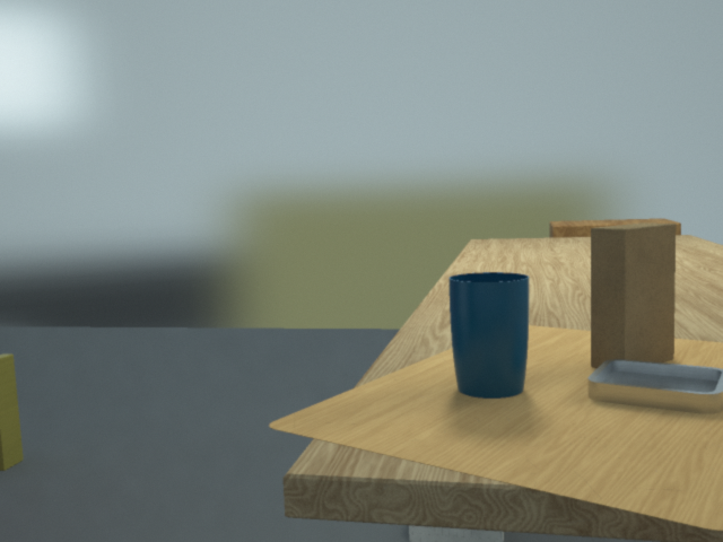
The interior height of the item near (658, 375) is 1.0 centimetres.
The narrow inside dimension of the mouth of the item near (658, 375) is 7.6 centimetres.
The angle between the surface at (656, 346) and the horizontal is 90°.
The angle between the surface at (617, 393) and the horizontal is 90°.
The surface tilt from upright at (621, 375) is 88°.
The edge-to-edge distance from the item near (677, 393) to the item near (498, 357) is 5.1 centimetres.
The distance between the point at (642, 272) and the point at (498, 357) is 17.6 centimetres.
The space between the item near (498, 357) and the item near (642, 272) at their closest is 8.9 centimetres.
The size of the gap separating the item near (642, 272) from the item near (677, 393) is 0.5 centimetres.
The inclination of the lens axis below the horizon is 7°.
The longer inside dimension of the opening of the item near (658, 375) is 9.0 centimetres.
